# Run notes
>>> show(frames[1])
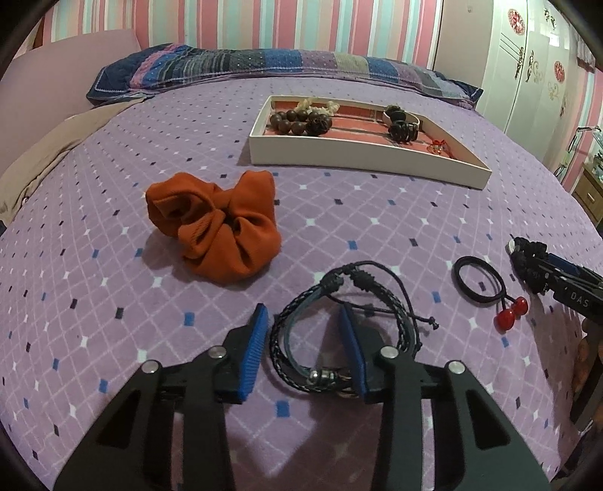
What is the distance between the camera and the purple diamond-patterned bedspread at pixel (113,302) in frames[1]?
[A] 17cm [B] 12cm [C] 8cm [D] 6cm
[B]
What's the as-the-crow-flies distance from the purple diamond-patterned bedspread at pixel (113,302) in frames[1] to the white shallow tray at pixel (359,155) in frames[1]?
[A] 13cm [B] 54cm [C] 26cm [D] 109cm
[C]
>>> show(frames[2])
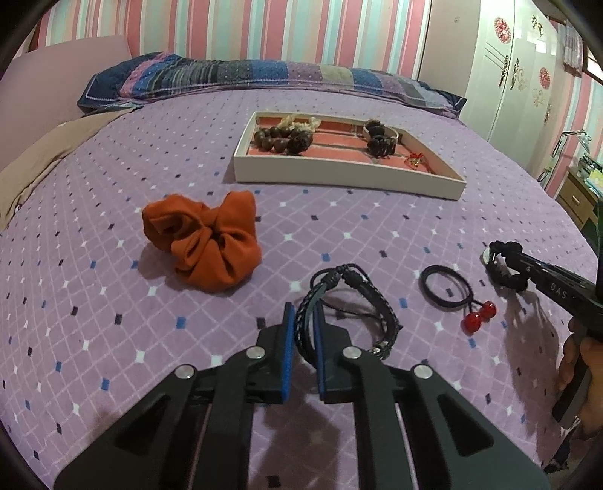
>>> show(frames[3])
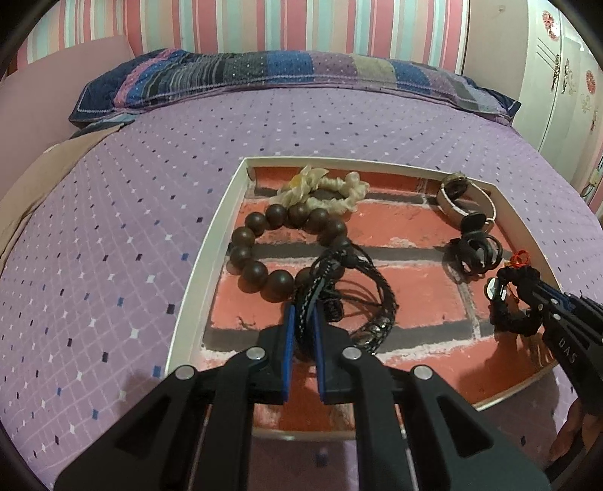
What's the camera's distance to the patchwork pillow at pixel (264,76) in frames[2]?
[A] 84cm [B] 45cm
[A]
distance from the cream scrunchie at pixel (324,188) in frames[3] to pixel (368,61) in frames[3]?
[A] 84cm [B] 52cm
[A]
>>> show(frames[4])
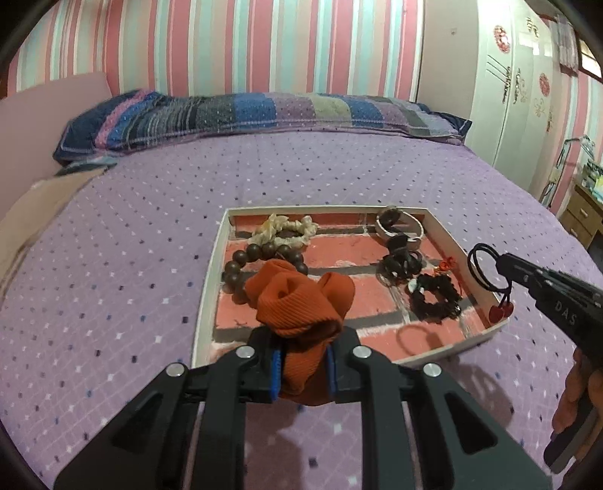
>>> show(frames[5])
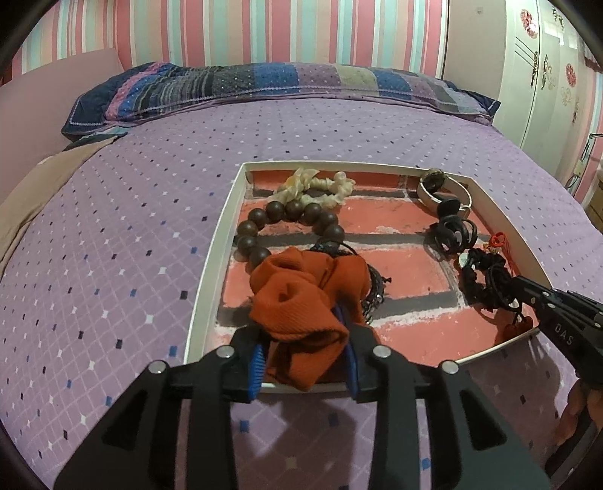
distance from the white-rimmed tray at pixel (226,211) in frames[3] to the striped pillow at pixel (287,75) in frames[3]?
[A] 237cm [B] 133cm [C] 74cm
[C]
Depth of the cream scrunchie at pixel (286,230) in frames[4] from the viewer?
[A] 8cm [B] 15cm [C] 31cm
[C]
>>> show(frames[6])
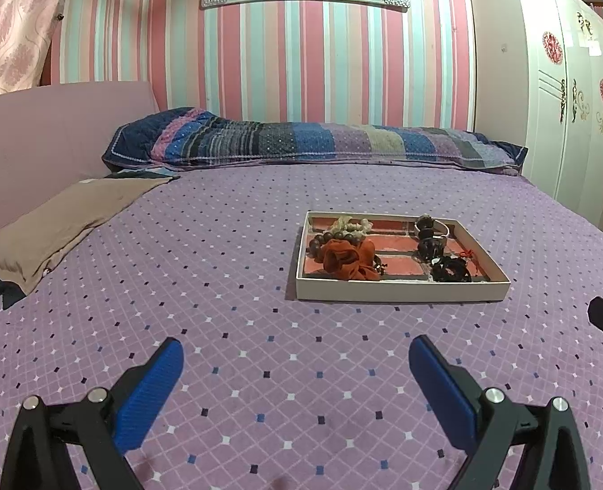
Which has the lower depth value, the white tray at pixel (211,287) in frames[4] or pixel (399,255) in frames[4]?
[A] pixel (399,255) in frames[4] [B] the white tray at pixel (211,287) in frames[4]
[B]
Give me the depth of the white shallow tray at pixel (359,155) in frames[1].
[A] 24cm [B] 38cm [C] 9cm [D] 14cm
[A]
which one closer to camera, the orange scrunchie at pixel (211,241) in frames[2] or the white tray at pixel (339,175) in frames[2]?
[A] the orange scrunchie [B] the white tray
[A]
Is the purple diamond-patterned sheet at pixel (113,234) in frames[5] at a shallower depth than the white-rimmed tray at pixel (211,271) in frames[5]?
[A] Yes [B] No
[B]
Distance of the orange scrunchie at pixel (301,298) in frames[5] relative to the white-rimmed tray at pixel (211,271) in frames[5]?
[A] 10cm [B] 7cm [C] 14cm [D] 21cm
[A]
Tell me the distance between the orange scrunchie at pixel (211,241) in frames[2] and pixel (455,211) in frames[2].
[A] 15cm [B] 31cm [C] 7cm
[B]
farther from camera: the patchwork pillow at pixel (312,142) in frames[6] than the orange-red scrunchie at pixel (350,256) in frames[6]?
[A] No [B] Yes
[B]
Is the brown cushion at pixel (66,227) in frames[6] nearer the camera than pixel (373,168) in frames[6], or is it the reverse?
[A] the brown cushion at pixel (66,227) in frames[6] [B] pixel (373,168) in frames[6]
[A]
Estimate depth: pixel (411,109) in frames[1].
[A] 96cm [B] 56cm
[B]
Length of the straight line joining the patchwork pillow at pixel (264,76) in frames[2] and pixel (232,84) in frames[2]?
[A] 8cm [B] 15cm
[B]
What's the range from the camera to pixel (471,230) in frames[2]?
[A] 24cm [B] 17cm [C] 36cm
[A]
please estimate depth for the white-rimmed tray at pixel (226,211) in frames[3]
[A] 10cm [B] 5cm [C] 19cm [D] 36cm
[C]
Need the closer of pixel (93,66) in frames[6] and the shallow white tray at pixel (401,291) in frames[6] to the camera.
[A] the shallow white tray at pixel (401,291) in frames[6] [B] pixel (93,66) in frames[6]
[A]
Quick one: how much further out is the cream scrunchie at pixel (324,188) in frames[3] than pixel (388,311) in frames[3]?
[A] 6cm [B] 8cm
[B]
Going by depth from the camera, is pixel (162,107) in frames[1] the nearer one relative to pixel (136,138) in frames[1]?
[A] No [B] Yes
[A]
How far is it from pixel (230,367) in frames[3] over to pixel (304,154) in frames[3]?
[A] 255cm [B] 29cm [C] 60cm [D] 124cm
[B]
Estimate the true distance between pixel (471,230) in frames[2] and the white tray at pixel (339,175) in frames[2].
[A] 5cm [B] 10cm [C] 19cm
[C]
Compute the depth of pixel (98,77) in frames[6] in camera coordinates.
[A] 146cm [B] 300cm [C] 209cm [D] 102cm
[D]
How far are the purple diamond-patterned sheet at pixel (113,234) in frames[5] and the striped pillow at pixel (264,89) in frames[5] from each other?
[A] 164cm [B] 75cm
[B]
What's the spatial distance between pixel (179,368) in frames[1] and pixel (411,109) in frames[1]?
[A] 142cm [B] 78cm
[B]
